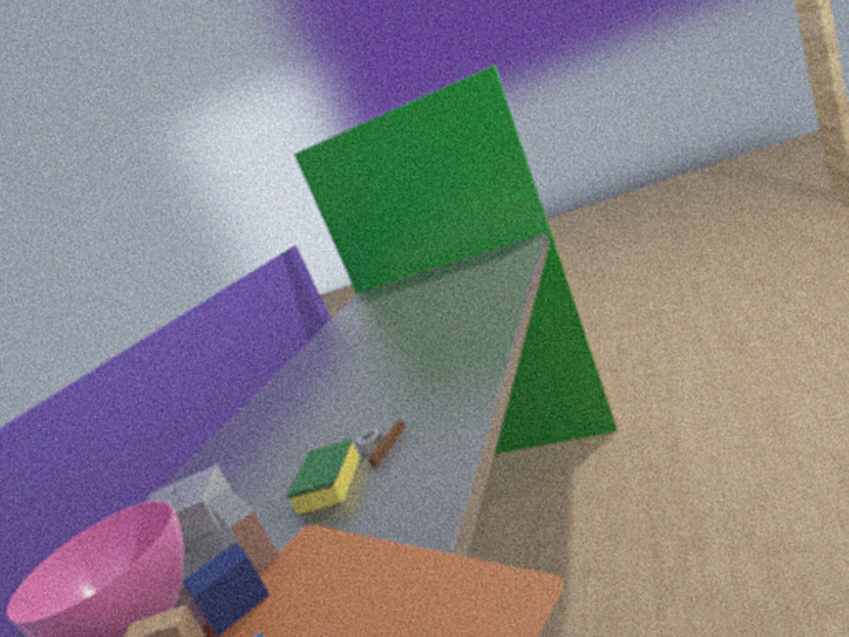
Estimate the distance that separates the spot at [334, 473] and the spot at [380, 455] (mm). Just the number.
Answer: 72
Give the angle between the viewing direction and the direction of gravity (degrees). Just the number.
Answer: 74
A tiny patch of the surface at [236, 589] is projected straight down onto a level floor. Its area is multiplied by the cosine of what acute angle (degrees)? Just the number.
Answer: 90
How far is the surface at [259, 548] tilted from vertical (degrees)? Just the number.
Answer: 0
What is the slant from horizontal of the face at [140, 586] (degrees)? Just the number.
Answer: 76
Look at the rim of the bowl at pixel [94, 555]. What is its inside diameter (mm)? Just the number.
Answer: 165
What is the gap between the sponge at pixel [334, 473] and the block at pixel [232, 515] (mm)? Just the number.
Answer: 47
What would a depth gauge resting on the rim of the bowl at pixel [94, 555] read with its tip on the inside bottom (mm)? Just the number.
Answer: 83
